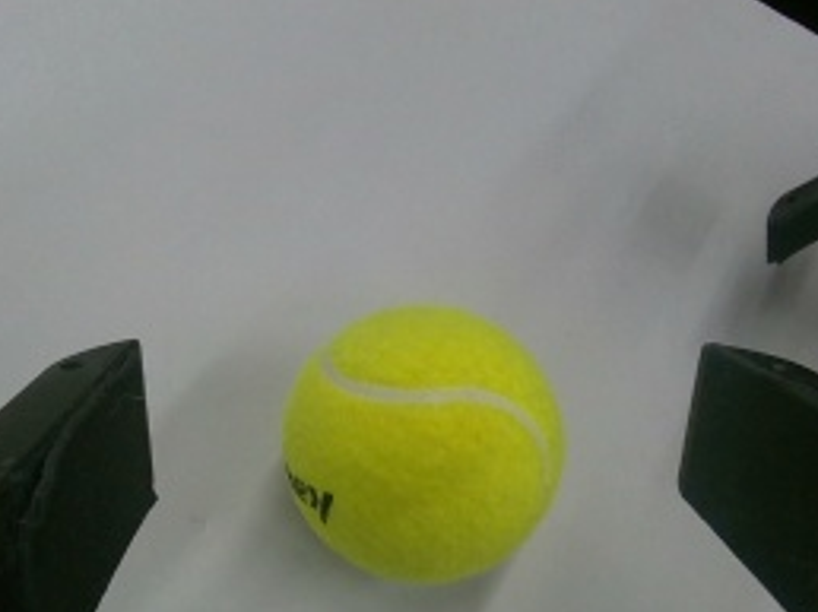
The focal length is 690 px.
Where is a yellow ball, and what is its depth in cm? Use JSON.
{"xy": [423, 445], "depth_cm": 13.5}
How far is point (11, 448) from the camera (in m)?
0.071
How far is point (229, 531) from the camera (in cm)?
18.2
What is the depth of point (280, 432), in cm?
19.7
